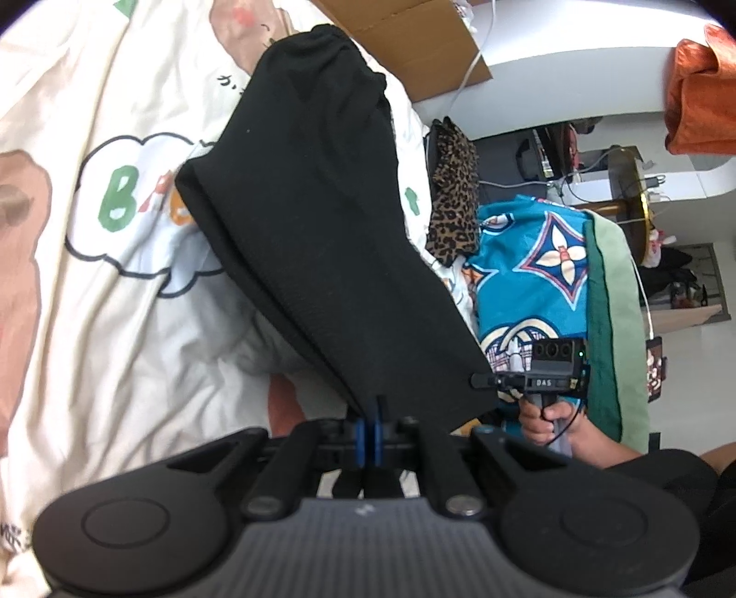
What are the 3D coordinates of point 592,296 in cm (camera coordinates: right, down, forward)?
(50.2, -6.2, 62.8)

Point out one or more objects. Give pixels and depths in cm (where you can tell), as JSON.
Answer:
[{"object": "black garment", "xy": [318, 198]}, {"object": "cream bedsheet", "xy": [92, 322], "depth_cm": 15.0}]

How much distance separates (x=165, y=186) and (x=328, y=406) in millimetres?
243

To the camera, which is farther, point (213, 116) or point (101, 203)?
point (213, 116)

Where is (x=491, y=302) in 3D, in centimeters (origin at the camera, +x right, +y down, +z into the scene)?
(30.3, -5.3, 77.5)

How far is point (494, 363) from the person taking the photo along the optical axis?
2.496ft

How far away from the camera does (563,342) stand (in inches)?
16.99

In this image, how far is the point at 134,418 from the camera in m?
0.167

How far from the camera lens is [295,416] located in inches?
11.28

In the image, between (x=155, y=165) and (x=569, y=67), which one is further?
(x=569, y=67)

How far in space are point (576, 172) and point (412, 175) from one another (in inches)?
37.50

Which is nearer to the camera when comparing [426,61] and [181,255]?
[181,255]

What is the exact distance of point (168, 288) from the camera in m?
0.203

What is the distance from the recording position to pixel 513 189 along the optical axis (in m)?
1.093

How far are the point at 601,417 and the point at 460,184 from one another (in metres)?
0.569

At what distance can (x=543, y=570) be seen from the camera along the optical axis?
0.035m

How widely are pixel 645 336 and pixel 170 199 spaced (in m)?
0.885

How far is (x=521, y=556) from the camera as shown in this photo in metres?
0.038
